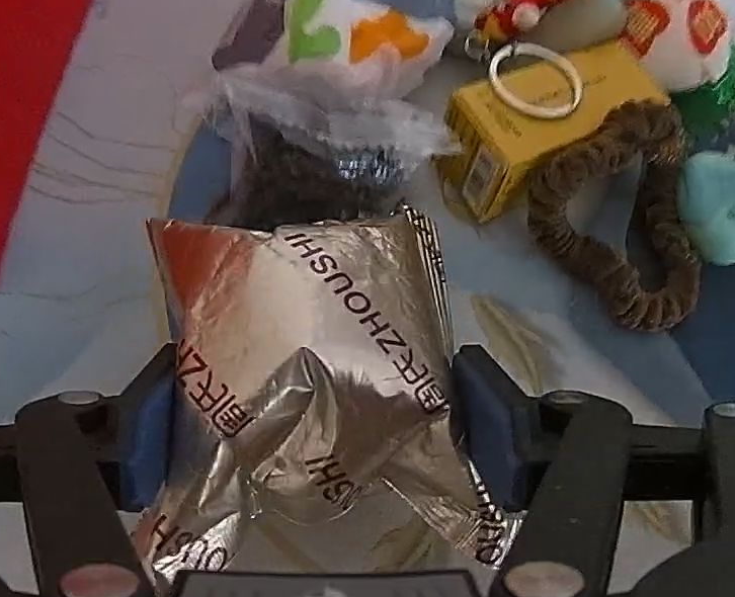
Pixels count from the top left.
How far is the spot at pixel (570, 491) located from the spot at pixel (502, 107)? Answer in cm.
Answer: The distance is about 15.3 centimeters.
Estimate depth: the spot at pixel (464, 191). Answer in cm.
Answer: That's 23.2 centimeters.
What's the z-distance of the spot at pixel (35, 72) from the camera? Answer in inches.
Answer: Somewhere near 8.2 inches.
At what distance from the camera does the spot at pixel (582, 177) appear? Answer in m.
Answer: The camera is 0.210 meters from the spot at pixel (582, 177).
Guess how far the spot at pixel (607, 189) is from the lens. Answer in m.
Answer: The spot at pixel (607, 189) sits about 0.245 meters away.
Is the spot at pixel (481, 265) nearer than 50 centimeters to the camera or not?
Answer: yes
